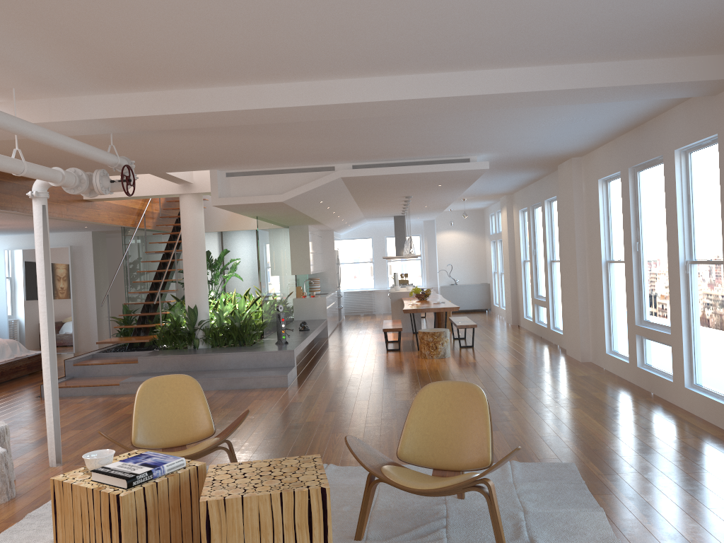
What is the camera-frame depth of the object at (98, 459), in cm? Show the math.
Edge pixels: (85, 463), (115, 451)
Physical span across the line of sight ≈ 15.9 cm
Span in pixels = sqrt((115 - 85)^2 + (463 - 451)^2) = 32 px
Focal length ≈ 630 px
Depth = focal length * physical span / span in pixels = 630 * 15.9 / 32 = 313.0 cm
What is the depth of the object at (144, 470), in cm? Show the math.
Edge pixels: (91, 478), (185, 460)
Physical span across the line of sight ≈ 46.1 cm
Span in pixels = sqrt((185 - 91)^2 + (478 - 460)^2) = 96 px
Depth = focal length * physical span / span in pixels = 630 * 46.1 / 96 = 302.5 cm
